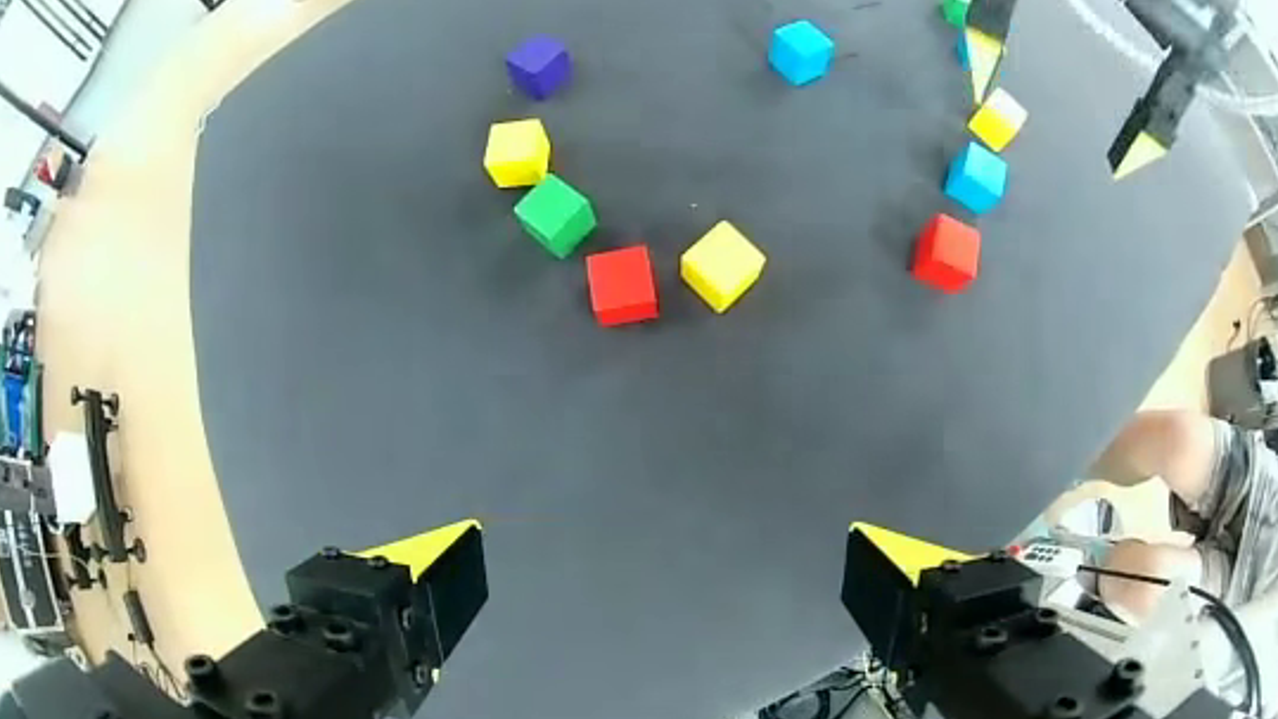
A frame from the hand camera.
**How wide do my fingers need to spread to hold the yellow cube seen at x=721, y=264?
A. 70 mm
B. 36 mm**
B.

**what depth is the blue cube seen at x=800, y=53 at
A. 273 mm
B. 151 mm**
A.

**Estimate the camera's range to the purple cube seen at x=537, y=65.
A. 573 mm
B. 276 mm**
B.

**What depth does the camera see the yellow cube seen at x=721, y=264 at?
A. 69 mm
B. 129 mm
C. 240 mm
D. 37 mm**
C.

